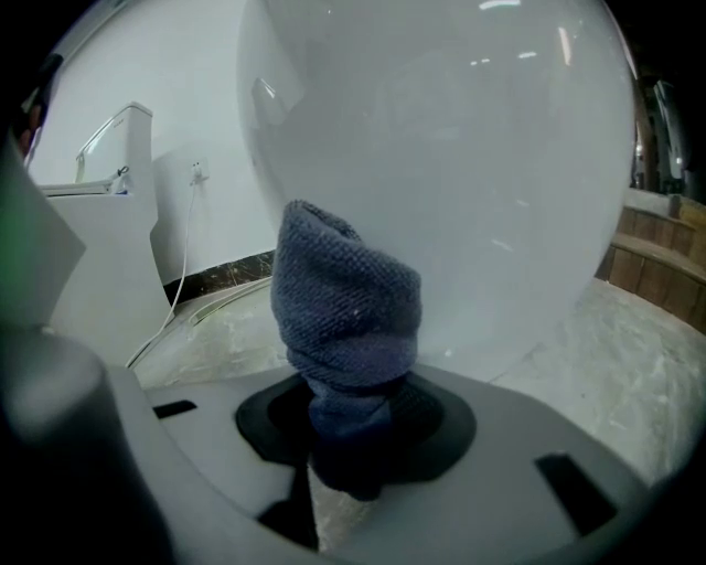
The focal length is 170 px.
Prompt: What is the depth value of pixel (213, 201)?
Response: 419 mm

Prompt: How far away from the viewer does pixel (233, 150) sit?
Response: 384 mm

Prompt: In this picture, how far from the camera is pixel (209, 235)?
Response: 447 mm

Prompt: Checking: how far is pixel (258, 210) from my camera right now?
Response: 481 mm

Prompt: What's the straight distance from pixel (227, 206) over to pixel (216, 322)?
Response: 386 mm

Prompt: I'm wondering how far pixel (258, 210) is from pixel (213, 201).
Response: 168 mm

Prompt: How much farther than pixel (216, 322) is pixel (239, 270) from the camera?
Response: 210 mm

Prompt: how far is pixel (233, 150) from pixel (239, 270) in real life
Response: 417 mm

